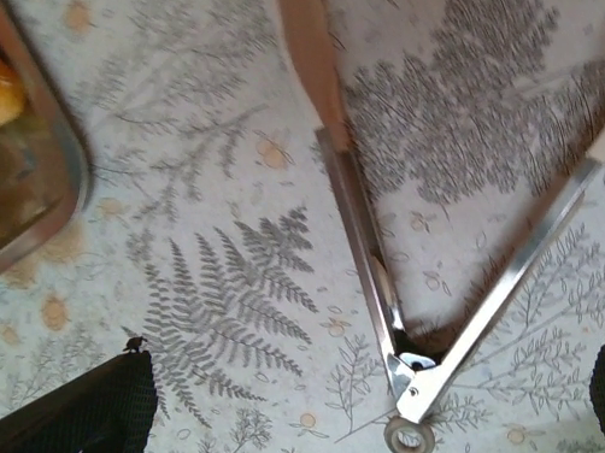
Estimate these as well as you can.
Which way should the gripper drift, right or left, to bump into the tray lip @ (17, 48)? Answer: left
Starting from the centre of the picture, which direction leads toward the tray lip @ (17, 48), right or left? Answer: left
